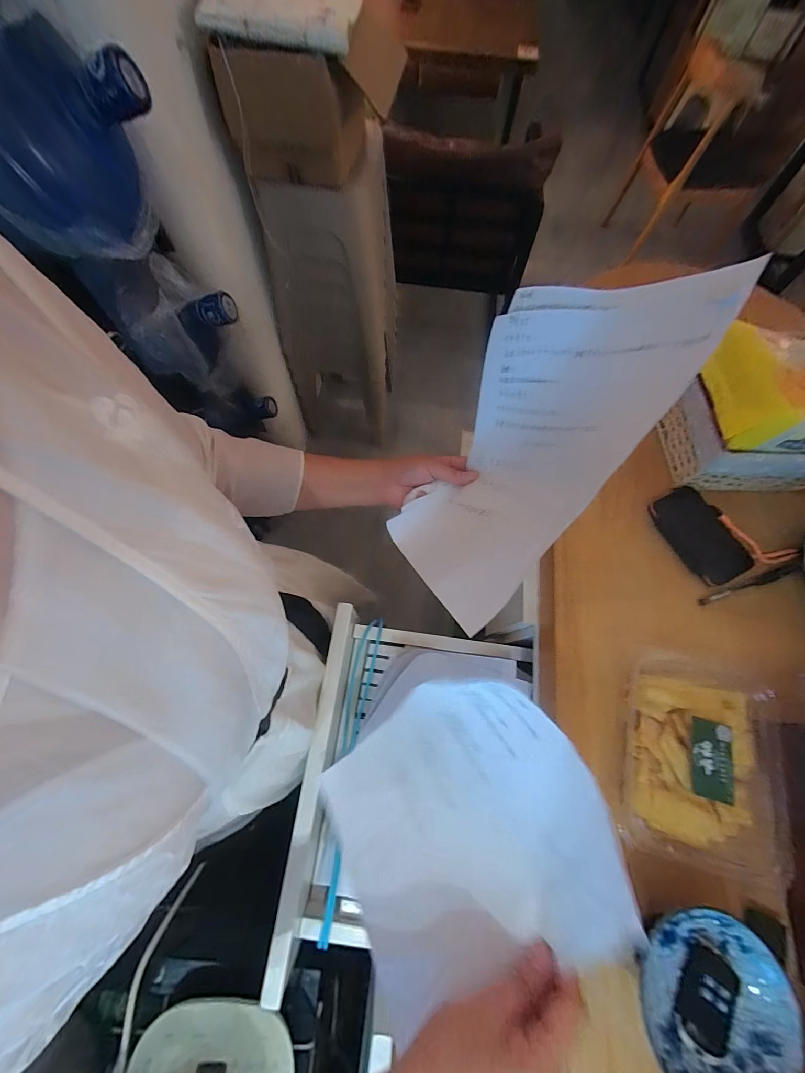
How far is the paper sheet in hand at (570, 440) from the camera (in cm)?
33.0
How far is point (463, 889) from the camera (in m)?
0.29
